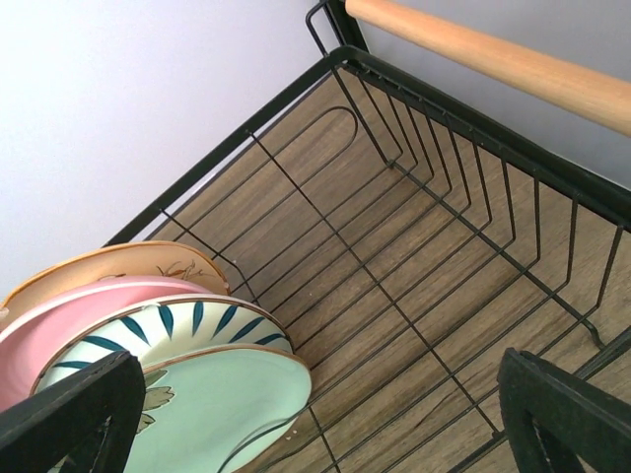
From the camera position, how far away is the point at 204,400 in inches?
11.26

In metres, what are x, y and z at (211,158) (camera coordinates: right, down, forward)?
(-0.097, -0.075, 0.365)

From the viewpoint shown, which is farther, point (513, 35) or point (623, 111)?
point (513, 35)

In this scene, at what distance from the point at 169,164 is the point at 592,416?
608mm

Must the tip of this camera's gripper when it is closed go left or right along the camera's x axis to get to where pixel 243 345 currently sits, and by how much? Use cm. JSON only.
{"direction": "left", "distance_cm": 4.9}

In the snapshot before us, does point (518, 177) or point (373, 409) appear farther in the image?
point (518, 177)

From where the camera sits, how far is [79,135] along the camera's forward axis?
50.8 cm

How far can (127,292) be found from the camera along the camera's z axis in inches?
10.82

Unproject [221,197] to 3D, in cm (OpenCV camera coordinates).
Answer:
(-13.8, -5.8, 57.6)

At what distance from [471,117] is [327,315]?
0.769 ft

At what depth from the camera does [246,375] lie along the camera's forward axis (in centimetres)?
28.6

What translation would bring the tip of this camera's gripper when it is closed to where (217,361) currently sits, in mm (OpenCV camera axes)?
(-67, 50, 166)

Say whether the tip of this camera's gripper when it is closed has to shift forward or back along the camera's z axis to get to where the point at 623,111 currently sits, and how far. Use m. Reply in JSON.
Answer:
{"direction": "forward", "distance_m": 0.061}

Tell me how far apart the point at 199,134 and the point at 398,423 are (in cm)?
47.9

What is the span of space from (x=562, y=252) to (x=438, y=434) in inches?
7.22

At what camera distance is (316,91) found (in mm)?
599

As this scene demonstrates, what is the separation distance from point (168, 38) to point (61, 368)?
0.417 m

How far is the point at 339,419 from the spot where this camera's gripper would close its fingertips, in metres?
0.272

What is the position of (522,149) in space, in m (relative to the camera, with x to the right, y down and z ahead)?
(0.122, -0.051, 0.223)

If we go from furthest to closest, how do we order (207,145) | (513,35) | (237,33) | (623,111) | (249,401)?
(207,145) → (237,33) → (513,35) → (249,401) → (623,111)

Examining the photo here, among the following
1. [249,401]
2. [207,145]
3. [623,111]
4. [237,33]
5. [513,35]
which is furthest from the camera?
[207,145]

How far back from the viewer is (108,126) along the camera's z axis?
52.0 centimetres

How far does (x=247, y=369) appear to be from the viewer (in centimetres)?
28.1

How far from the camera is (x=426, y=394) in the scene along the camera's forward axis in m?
0.315

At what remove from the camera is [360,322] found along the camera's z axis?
377 millimetres

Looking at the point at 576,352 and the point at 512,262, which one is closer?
the point at 576,352

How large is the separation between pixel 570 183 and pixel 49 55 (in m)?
0.541
